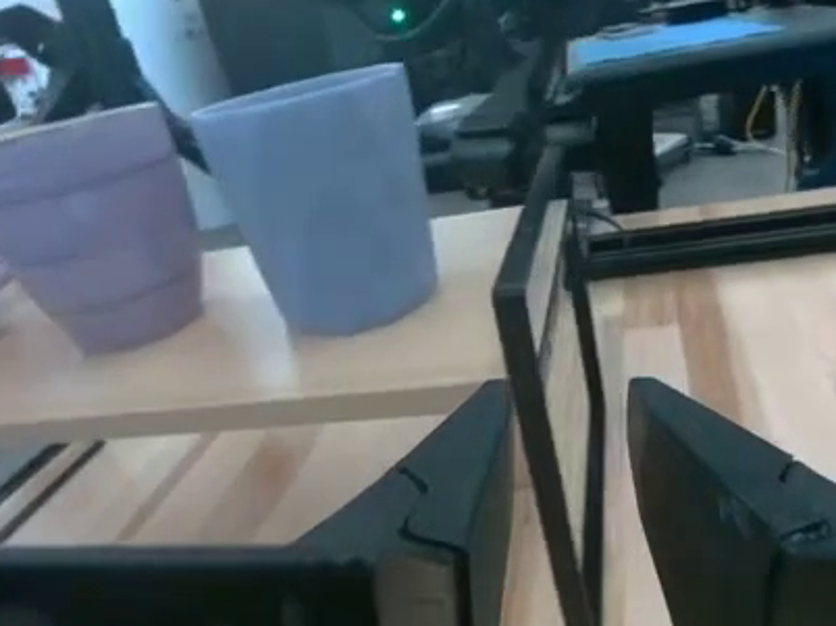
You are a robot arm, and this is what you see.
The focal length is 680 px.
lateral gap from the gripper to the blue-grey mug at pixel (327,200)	Left by 79 millimeters
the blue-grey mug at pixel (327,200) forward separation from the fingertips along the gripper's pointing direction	159 millimeters
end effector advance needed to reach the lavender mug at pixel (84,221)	181 millimeters
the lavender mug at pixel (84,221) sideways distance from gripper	Left by 190 millimeters
